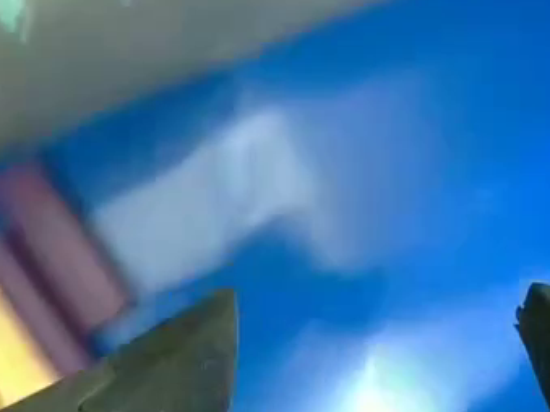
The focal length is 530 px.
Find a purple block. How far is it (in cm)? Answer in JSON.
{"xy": [72, 268], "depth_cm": 22.0}
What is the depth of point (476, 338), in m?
0.258
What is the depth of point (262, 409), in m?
0.241
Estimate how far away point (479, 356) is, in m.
0.258
